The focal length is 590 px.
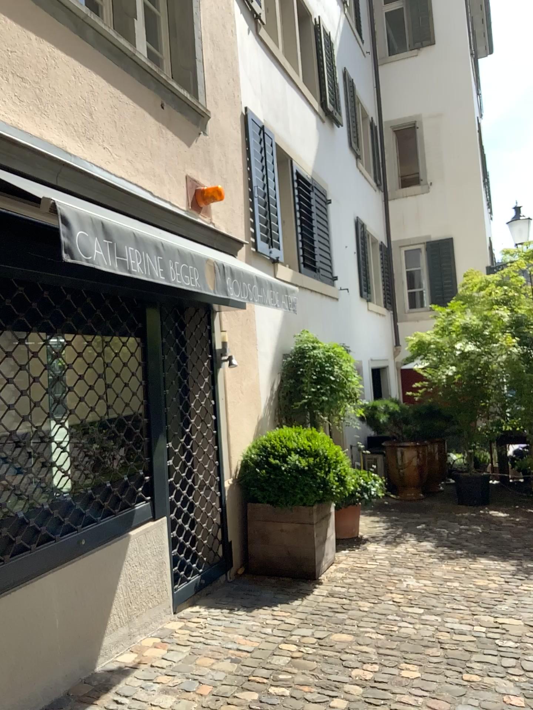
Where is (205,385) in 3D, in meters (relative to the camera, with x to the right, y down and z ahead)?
(-0.49, 0.25, 4.62)

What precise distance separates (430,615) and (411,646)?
1.58ft

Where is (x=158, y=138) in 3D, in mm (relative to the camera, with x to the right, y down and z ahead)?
(-745, -1461, 4035)

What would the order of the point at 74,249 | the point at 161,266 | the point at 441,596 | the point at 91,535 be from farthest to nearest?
the point at 441,596 > the point at 91,535 > the point at 161,266 > the point at 74,249

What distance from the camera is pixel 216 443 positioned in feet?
15.5

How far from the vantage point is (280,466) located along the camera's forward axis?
4.60 metres

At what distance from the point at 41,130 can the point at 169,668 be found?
2.80 metres

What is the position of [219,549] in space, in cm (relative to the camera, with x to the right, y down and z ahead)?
(-38, 155, 468)

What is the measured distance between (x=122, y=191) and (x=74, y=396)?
116cm

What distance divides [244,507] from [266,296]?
1.84 m

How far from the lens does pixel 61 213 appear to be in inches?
82.0

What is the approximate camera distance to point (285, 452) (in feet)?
15.8

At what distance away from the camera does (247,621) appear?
12.2ft

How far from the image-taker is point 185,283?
2.89 metres

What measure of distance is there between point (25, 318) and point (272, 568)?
2937 millimetres

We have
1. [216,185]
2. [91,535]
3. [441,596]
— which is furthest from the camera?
[216,185]

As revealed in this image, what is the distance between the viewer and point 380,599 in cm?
407

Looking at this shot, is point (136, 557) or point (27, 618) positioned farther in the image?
point (136, 557)

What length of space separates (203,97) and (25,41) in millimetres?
2041

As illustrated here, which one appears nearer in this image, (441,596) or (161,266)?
(161,266)

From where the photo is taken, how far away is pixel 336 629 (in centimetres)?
355

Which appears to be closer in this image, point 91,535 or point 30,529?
point 30,529

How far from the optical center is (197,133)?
4582 mm
